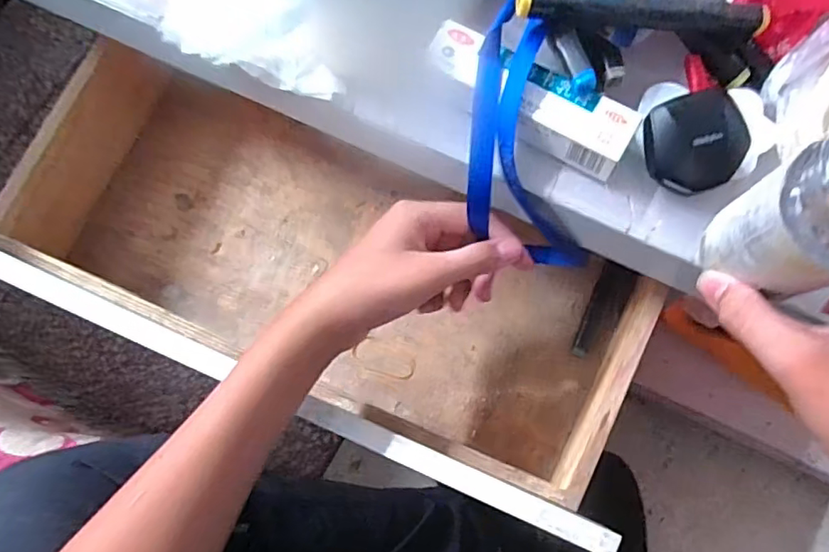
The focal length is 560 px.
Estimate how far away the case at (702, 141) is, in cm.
31.6
